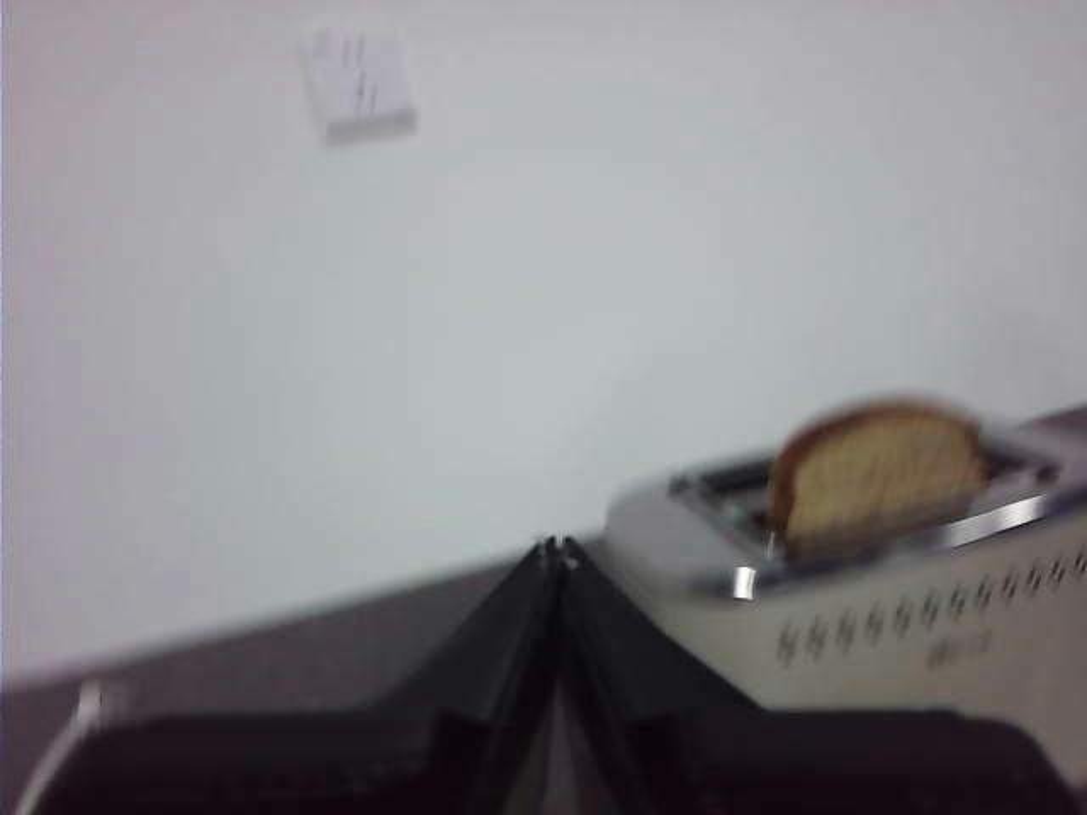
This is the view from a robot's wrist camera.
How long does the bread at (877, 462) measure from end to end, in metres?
0.100
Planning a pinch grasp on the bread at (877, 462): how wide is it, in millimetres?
53
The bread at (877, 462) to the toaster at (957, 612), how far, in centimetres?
7.4
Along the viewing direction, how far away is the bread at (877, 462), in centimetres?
35.2
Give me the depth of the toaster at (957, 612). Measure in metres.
0.344
